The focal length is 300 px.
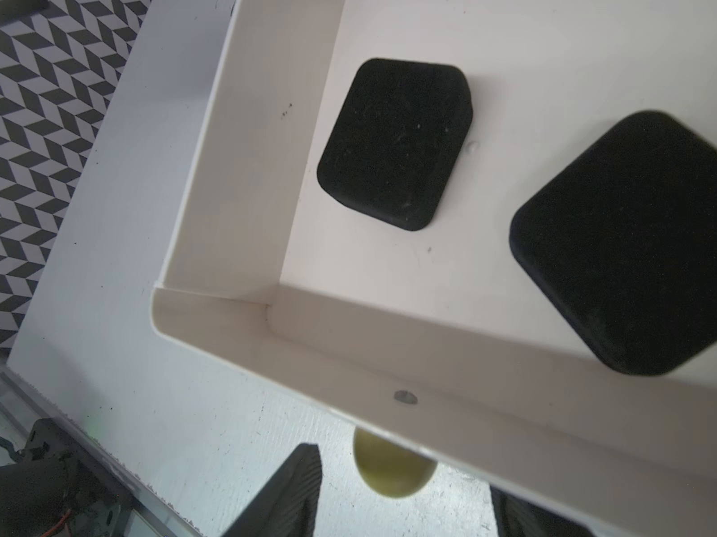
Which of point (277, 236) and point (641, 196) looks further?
point (277, 236)

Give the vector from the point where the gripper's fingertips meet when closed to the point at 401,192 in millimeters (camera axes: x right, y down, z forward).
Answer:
(5, -82, 26)

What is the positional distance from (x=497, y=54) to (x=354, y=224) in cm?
9.4

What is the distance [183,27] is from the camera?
448 mm

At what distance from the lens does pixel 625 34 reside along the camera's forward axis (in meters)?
0.11

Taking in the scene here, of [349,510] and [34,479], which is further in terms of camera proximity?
[34,479]

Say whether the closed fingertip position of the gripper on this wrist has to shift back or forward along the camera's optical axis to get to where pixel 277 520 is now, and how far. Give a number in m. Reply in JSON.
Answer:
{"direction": "back", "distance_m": 0.030}

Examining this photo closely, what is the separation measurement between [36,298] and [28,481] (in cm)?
25.3

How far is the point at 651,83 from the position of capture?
0.337 feet

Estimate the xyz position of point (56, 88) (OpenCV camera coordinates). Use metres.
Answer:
(-0.436, -0.243, 0.485)

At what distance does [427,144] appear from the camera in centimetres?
11.7

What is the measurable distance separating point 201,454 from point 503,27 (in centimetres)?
33.0

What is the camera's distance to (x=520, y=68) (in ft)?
0.41

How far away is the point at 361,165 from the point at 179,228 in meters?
0.07

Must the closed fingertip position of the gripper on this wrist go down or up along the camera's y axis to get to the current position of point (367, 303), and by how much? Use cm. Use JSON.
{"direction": "up", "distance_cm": 3.9}

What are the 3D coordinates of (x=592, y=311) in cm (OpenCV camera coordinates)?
(7.3, 1.2, 8.8)

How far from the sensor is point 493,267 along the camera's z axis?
119 millimetres

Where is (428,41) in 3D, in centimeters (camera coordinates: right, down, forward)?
(3.5, -10.3, 14.8)

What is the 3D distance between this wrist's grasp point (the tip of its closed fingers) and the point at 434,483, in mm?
103

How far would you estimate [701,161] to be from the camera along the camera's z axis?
0.08 metres

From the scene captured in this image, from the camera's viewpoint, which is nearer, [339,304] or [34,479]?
[339,304]

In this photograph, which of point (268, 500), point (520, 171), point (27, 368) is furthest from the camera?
point (27, 368)

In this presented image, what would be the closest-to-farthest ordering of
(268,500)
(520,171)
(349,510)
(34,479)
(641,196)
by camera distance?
(268,500) → (641,196) → (520,171) → (349,510) → (34,479)

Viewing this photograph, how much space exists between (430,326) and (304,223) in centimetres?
8.4

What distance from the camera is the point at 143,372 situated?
306 mm

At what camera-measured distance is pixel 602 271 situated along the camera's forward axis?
0.293 feet

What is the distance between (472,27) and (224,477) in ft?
1.03
